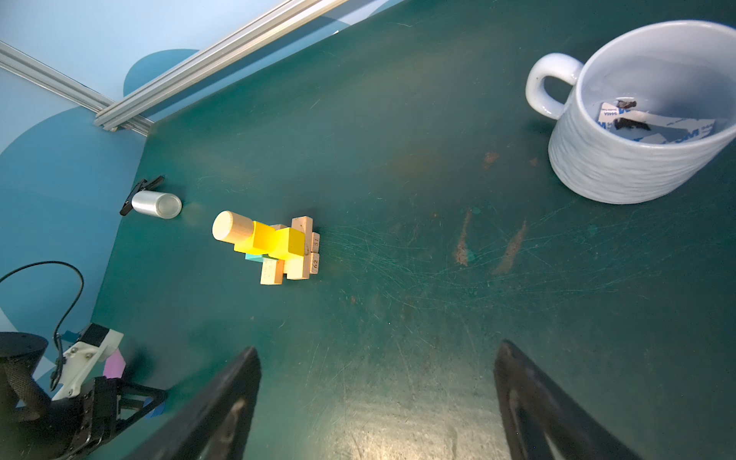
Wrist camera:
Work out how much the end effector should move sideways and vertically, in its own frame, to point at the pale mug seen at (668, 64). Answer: Aligning the claw with the pale mug seen at (668, 64) in the end effector's frame takes 22.5 centimeters right and 9.1 centimeters up.
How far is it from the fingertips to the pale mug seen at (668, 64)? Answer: The gap from the gripper tips to the pale mug seen at (668, 64) is around 28.8 centimeters.
